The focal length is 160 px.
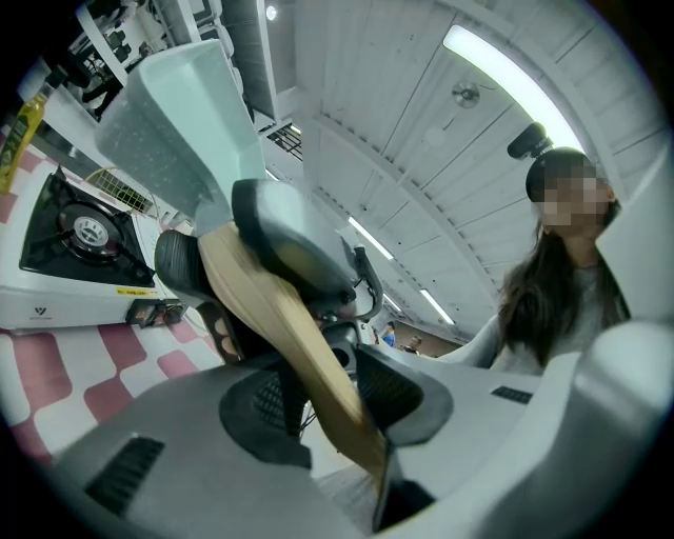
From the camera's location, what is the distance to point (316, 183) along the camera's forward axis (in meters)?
3.59

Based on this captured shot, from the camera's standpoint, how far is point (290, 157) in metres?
3.81

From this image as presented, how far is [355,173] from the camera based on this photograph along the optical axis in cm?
242.7

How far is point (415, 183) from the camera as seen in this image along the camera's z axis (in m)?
1.82

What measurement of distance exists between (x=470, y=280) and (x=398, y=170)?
2.12 metres

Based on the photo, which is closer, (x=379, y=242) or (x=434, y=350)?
(x=379, y=242)

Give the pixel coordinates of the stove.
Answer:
(74, 237)

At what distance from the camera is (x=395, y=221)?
8.870 ft

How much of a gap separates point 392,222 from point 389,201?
1.564ft

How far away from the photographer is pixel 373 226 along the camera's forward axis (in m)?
3.40

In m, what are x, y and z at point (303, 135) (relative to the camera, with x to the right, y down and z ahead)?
(-0.565, -2.337, 2.233)

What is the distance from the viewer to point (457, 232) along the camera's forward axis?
1.85 metres

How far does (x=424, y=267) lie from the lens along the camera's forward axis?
10.073 ft

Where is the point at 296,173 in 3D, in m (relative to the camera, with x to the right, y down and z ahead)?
(-1.079, -2.623, 3.829)

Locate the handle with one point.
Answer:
(306, 348)

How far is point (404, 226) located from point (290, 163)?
350.8cm

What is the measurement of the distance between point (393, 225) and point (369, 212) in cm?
57.0

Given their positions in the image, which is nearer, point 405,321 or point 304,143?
point 304,143

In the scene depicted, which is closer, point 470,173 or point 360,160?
point 470,173

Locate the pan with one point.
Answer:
(180, 127)
